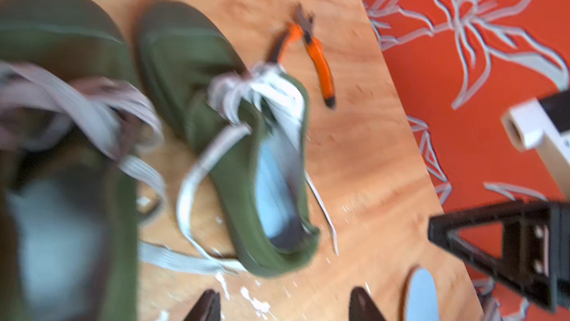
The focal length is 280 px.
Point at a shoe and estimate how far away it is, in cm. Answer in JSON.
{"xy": [238, 114], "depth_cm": 22.8}
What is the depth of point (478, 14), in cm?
54.0
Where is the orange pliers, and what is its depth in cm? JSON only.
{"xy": [299, 30], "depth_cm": 40.5}
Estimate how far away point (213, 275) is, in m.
0.24
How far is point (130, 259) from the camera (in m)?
0.16
